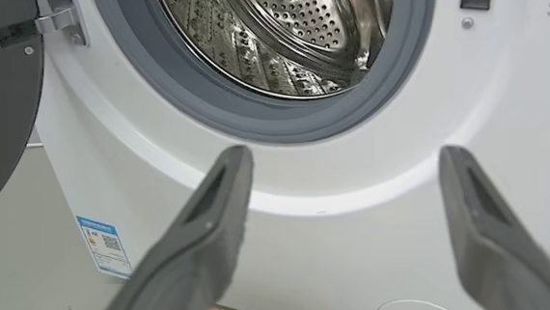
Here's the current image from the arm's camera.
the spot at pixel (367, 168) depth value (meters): 0.475
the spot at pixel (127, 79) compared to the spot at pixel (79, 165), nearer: spot at pixel (127, 79)
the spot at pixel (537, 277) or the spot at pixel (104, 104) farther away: spot at pixel (104, 104)
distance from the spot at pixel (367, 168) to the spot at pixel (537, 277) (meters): 0.404
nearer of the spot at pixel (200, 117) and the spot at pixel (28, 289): spot at pixel (200, 117)
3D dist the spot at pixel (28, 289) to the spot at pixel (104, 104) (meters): 0.413
